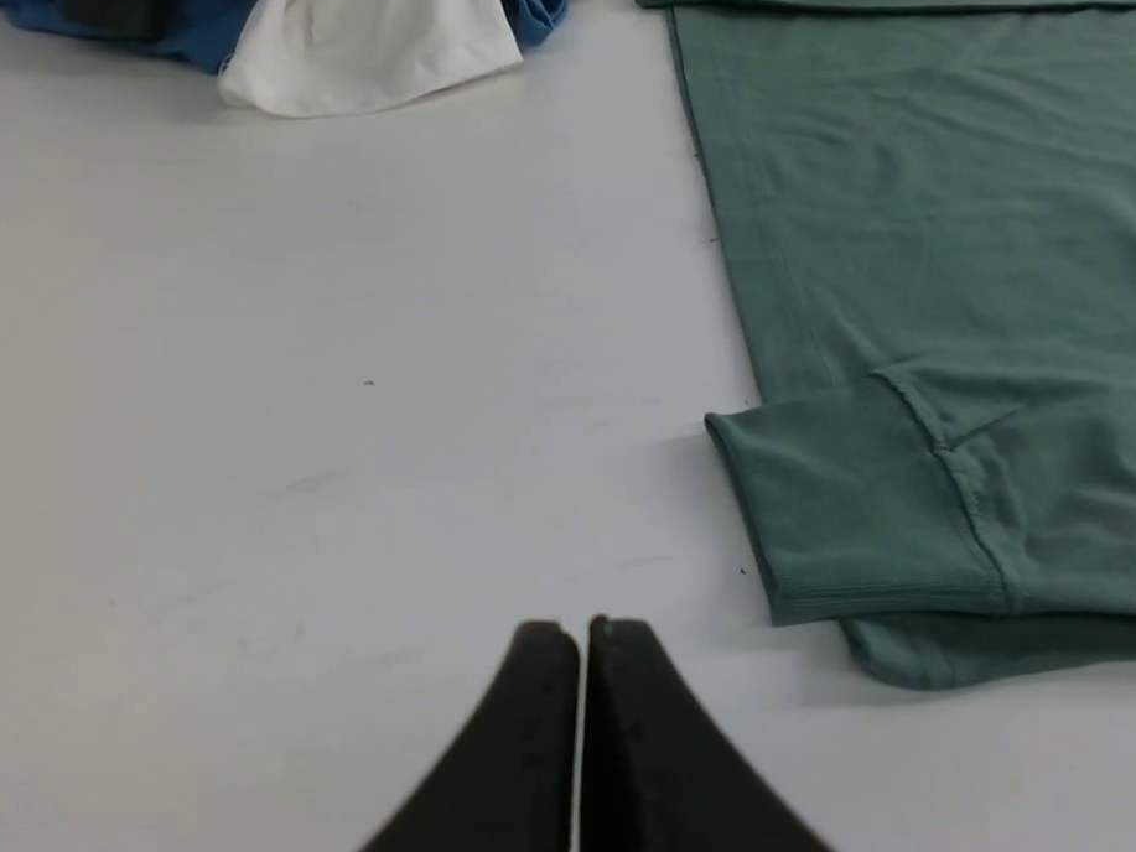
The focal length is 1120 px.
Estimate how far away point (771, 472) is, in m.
0.322
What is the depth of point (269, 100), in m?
0.531
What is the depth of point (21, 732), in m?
0.274
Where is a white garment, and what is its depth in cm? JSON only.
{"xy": [374, 32], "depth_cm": 54.1}
